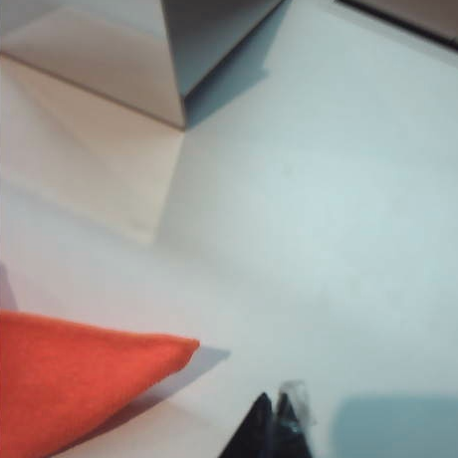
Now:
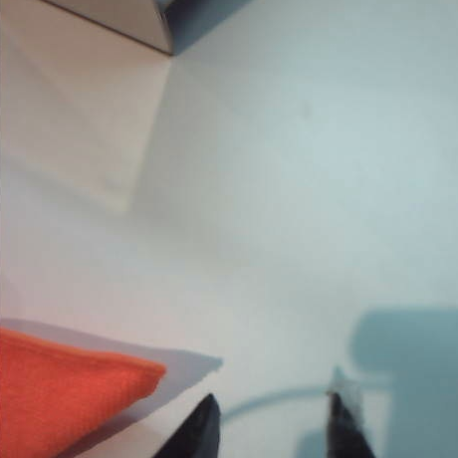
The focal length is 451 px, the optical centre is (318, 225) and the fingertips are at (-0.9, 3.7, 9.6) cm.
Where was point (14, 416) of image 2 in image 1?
[78, 387]
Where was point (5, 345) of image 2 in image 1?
[71, 333]
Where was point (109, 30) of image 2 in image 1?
[132, 110]
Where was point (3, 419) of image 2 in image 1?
[68, 390]
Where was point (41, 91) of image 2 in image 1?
[77, 153]
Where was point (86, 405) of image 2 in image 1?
[138, 374]
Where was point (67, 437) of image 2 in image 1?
[122, 399]
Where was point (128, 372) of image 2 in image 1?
[171, 347]
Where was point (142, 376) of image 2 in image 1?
[181, 349]
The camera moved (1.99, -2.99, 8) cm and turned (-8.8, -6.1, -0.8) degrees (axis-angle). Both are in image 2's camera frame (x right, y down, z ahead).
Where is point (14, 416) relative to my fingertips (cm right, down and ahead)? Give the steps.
Same point in image 1: (78, 387)
Lens distortion: small
With the camera's turn undone = (78, 387) rotated by (8.8, 6.1, 0.8) degrees = (143, 304)
Shift in x = 143 − 14 = 129 px
Pixels from centre = 143 − 318 = -175 px
Depth = (focal length × move right − pixels from centre × move ahead) / shift = (451 × 1.99 − (-175) × 8) / 129 = (897.49 − (-1400)) / 129 = 2297.49 / 129 = 17.8 cm
Right of the camera = (x − centre x) × depth / focal length = (14 − 318) × 17.8 / 451 = -12.0 cm
Down from the camera = (y − centre y) × depth / focal length = (416 − 225) × 17.8 / 451 = 7.5 cm
From the fingertips = (right, down, depth) − fingertips = (-12.0, 7.5, 17.8) − (-0.9, 3.7, 9.6) = (-11.1, 3.8, 8.2) cm
Between the fingers? no
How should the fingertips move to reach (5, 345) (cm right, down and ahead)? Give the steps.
Same point in image 1: (71, 333)
Lens distortion: small
With the camera's turn undone = (71, 333) rotated by (8.8, 6.1, 0.8) degrees = (134, 255)
Shift in x = 134 − 5 = 129 px
Pixels from centre = 134 − 318 = -184 px
Depth = (focal length × move right − pixels from centre × move ahead) / shift = (451 × 1.99 − (-184) × 8) / 129 = (897.49 − (-1472)) / 129 = 2369.49 / 129 = 18.4 cm
Right of the camera = (x − centre x) × depth / focal length = (5 − 318) × 18.4 / 451 = -12.8 cm
Down from the camera = (y − centre y) × depth / focal length = (345 − 225) × 18.4 / 451 = 4.9 cm
From the fingertips = (right, down, depth) − fingertips = (-12.8, 4.9, 18.4) − (-0.9, 3.7, 9.6) = (-11.9, 1.2, 8.8) cm
Between the fingers? no
